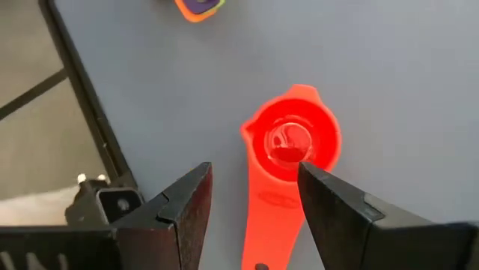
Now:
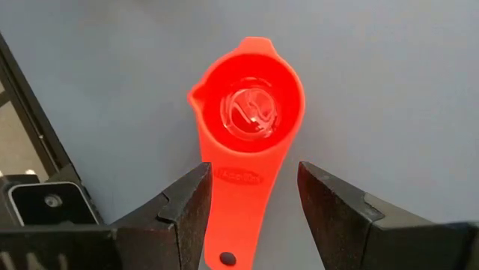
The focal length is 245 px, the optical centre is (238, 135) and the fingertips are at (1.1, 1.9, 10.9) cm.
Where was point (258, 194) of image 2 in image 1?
[294, 217]
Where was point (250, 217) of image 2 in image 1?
[285, 236]
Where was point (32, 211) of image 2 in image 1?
[108, 213]
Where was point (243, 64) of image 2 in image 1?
[289, 106]
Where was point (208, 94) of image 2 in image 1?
[258, 129]
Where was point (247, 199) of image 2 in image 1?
[286, 222]
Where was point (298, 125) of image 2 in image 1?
[334, 161]
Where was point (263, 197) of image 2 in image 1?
[299, 220]
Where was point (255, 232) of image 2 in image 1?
[289, 250]
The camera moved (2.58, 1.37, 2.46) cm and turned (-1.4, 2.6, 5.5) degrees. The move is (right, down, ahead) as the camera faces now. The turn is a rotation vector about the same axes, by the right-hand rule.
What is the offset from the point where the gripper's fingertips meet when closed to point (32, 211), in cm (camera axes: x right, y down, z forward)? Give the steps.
Match in image 1: (108, 213)
Lens distortion: small
Without the rotation = (108, 213) rotated by (1.4, -2.6, -5.5) degrees = (103, 221)
Parallax in x = 103 - 32 = 71 px
Pixels from centre = 103 - 238 = -135 px
Depth = (focal length * move right - pixels from centre * move ahead) / parallax = (245 * 2.58 - (-135) * 2.46) / 71 = (632.1 - (-332.1)) / 71 = 964.2 / 71 = 13.6 cm
Right of the camera ≈ -11.6 cm
Down from the camera ≈ 4.3 cm
From the fingertips = (right, down, depth) - fingertips = (-11.6, 4.3, 13.6) - (1.1, 1.9, 10.9) = (-12.7, 2.4, 2.7) cm
Between the fingers? no
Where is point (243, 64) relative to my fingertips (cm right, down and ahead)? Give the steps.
Match in image 1: (289, 106)
Lens distortion: small
Without the rotation = (289, 106) rotated by (1.4, -2.6, -5.5) degrees = (274, 96)
Parallax in y = 96 - 64 = 32 px
Pixels from centre = 96 - 135 = -39 px
Depth = (focal length * move down - pixels from centre * move ahead) / parallax = (245 * 1.37 - (-39) * 2.46) / 32 = (335.65 - (-95.94)) / 32 = 431.59 / 32 = 13.5 cm
Right of the camera = (x - centre x) * depth / focal length = (243 - 238) * 13.5 / 245 = 0.3 cm
Down from the camera = (y - centre y) * depth / focal length = (64 - 135) * 13.5 / 245 = -3.9 cm
From the fingertips = (right, down, depth) - fingertips = (0.3, -3.9, 13.5) - (1.1, 1.9, 10.9) = (-0.8, -5.8, 2.6) cm
Between the fingers? no
